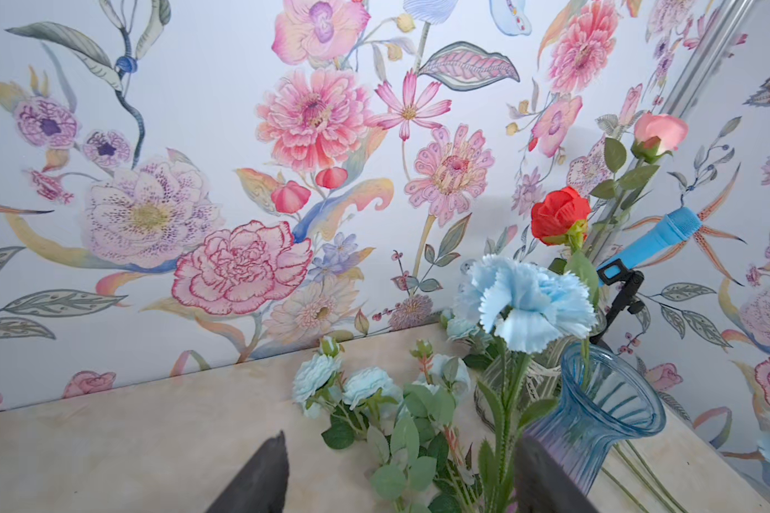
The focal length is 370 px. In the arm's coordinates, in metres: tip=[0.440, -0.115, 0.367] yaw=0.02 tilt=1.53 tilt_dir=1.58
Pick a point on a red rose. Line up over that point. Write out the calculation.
Red rose: at (560, 214)
Going straight down, the gripper lands: below the picture
Error right in the picture: about 0.215 m
Error up in the picture: about 0.360 m
Picture right, in the arm's axes = (cos(yaw), sin(yaw)) = (cos(0.02), sin(0.02)) = (1.000, 0.020)
Picture up, in the arm's axes = (-sin(yaw), cos(yaw)) = (-0.020, 1.000)
Move = error right * picture right + error up * picture up = 0.215 * (1.000, 0.020) + 0.360 * (-0.020, 1.000) = (0.208, 0.364) m
Target = tip + move = (0.440, -0.115) + (0.208, 0.364) = (0.648, 0.249) m
Length of the move = sqrt(0.208^2 + 0.364^2) = 0.419 m
Already lined up (within 0.02 m)? 0.419 >= 0.02, so no
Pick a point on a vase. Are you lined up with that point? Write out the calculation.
Vase: at (586, 428)
Going straight down, the gripper lands: below the picture
Error right in the picture: about 0.224 m
Error up in the picture: about 0.169 m
Picture right, in the arm's axes = (cos(yaw), sin(yaw)) = (cos(0.02), sin(0.02)) = (1.000, 0.020)
Picture up, in the arm's axes = (-sin(yaw), cos(yaw)) = (-0.020, 1.000)
Move = error right * picture right + error up * picture up = 0.224 * (1.000, 0.020) + 0.169 * (-0.020, 1.000) = (0.221, 0.173) m
Target = tip + move = (0.440, -0.115) + (0.221, 0.173) = (0.661, 0.058) m
Length of the move = sqrt(0.221^2 + 0.173^2) = 0.281 m
Lined up (within 0.02 m)? 0.281 >= 0.02, so no
